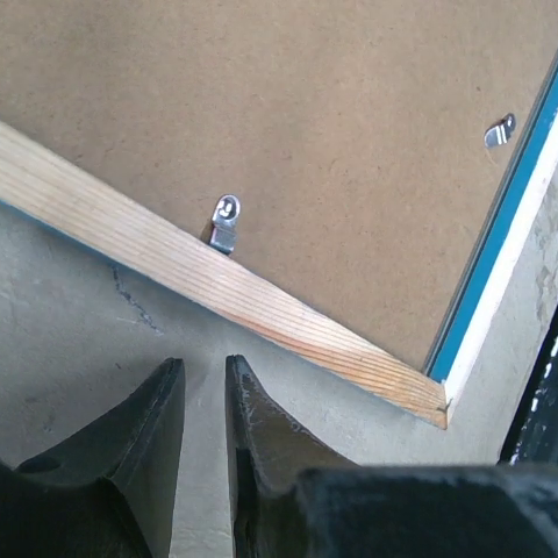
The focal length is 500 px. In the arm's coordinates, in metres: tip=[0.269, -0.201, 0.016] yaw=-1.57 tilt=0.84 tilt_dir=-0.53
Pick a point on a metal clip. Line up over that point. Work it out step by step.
Metal clip: at (229, 206)
Going straight down, the gripper lands at: (193, 361)
Gap right in the picture ≈ 0.007 m
Gap up in the picture ≈ 0.047 m
Picture right, in the arm's axes = (cos(yaw), sin(yaw)) = (cos(-1.57), sin(-1.57)) = (0.001, -1.000)
Picture up, in the arm's axes = (-sin(yaw), cos(yaw)) = (1.000, 0.001)
Move = gap right × picture right + gap up × picture up = 0.007 × (0.001, -1.000) + 0.047 × (1.000, 0.001) = (0.047, -0.007) m
Goal = tip + move = (0.269, -0.201) + (0.047, -0.007) = (0.316, -0.208) m
Distance to move = √(0.047² + (-0.007)²) = 0.048 m
Lined up already (within 0.02 m)? 0.048 ≥ 0.02, so no
